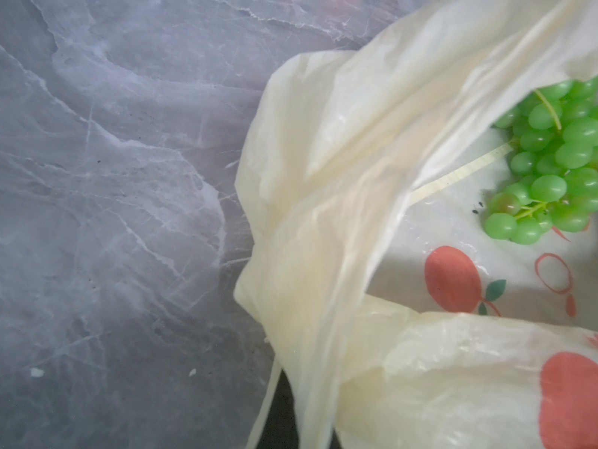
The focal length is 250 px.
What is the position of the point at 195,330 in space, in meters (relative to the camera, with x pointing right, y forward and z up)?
(-0.055, 0.134, -0.053)

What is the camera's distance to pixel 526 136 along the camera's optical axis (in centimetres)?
20.4

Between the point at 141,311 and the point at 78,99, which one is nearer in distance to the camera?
the point at 141,311

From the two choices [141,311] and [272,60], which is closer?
[141,311]

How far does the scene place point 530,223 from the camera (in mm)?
186

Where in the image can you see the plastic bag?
(344, 175)

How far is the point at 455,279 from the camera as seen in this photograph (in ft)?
0.573

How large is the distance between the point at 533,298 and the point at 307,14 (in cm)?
29.3

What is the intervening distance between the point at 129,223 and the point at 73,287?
39 millimetres

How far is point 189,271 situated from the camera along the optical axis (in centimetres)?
14.4

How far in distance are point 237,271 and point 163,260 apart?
0.041 metres

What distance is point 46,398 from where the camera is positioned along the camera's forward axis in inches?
4.54

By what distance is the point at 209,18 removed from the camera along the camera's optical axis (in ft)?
0.699

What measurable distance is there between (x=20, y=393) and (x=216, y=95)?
189 millimetres

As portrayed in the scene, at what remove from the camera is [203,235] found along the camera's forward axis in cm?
15.2

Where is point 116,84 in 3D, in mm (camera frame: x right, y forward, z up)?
(-126, 176, 91)

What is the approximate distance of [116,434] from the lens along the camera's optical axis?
4.53 inches

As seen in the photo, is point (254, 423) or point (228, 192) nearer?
point (254, 423)
